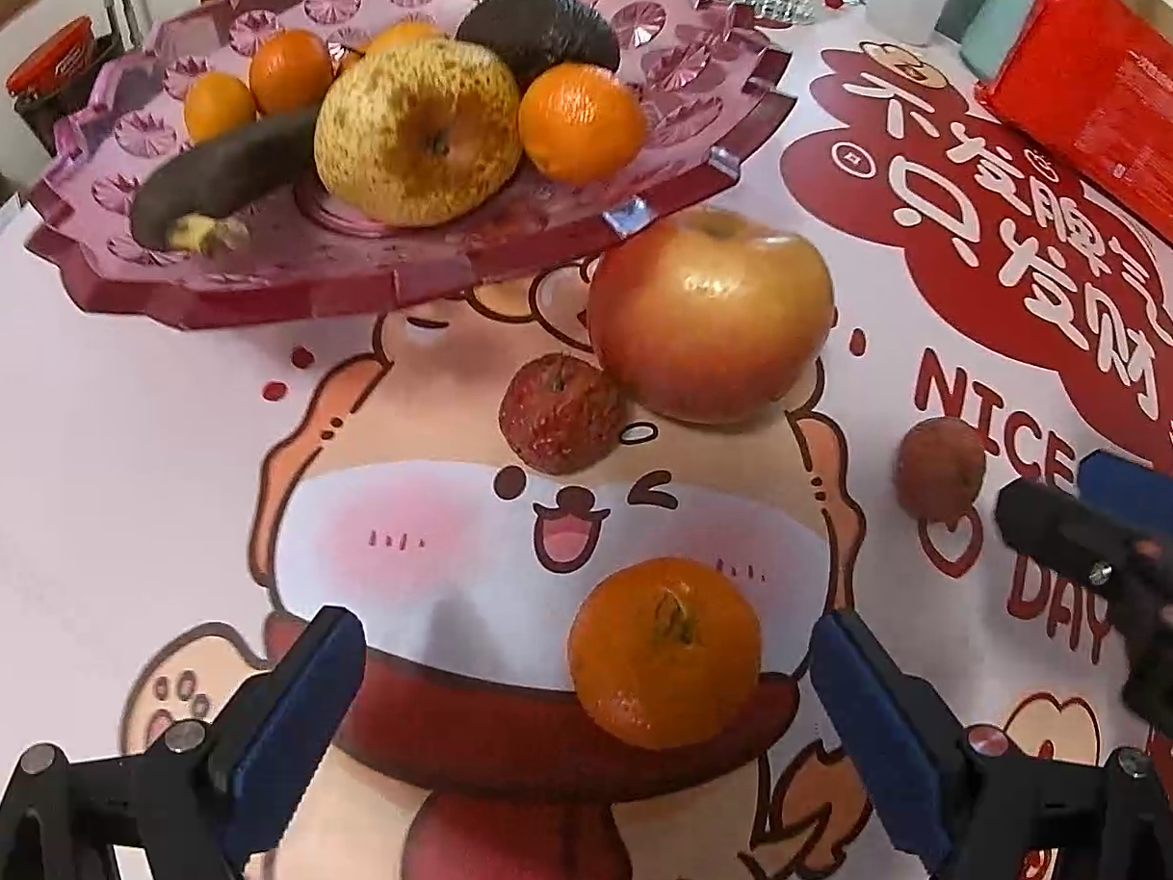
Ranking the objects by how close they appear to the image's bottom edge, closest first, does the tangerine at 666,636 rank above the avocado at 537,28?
Yes.
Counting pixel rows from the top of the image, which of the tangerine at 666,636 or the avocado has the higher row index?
The tangerine.
